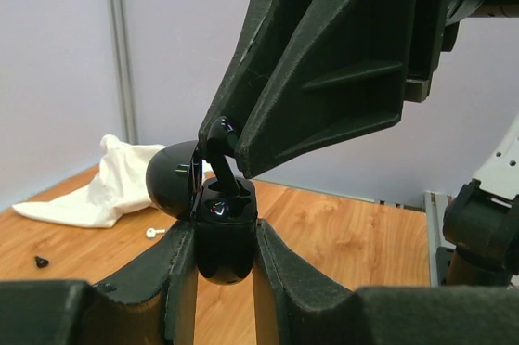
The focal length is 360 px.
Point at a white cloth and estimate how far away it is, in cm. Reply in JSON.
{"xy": [115, 193], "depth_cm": 63.3}
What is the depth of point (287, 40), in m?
0.15
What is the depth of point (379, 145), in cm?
73.7
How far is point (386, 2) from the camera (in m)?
0.13
